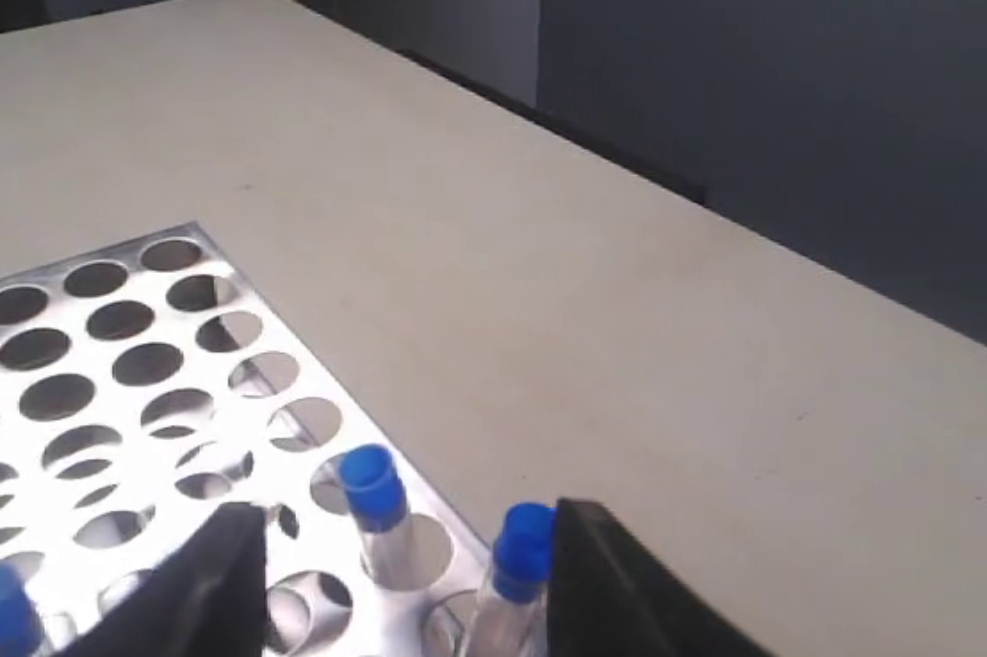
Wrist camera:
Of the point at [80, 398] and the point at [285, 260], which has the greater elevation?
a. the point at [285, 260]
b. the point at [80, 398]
b.
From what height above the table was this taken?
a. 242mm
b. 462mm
a.
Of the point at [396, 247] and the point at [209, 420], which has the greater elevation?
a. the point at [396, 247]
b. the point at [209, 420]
b.
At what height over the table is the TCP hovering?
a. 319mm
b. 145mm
b.
